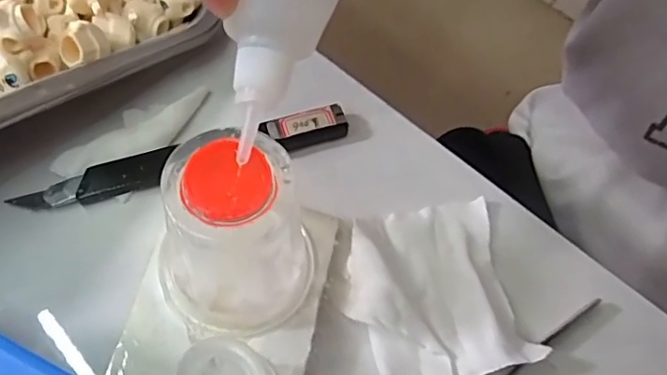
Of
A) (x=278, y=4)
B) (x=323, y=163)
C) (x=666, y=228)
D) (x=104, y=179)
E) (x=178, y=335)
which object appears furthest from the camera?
(x=666, y=228)

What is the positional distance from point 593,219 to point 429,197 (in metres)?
0.209

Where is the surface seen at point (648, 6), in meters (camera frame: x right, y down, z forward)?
(0.148, -0.086, 0.297)

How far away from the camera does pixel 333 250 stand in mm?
211

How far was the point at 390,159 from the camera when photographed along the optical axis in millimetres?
249

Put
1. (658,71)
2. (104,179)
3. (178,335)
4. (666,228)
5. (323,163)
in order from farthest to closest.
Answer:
(666,228) → (658,71) → (323,163) → (104,179) → (178,335)

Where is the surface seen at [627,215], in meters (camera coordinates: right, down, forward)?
(0.187, 0.020, 0.389)

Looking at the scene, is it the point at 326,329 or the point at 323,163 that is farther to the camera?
the point at 323,163

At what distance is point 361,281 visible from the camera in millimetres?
206

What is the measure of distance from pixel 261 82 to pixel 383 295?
0.313ft

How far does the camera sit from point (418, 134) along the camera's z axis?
0.259 m

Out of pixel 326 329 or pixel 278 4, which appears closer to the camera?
pixel 278 4

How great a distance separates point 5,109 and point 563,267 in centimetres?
22.6

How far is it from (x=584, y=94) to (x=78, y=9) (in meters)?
0.311

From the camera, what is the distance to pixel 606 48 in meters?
0.335

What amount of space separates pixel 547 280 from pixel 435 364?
60 mm

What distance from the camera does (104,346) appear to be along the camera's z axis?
0.604ft

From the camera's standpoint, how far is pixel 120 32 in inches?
9.29

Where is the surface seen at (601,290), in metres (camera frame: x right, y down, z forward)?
(0.101, 0.041, 0.226)

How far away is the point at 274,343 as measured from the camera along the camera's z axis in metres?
0.189

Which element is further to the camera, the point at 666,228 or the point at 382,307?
the point at 666,228

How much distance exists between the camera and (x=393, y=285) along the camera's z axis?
20.4 cm
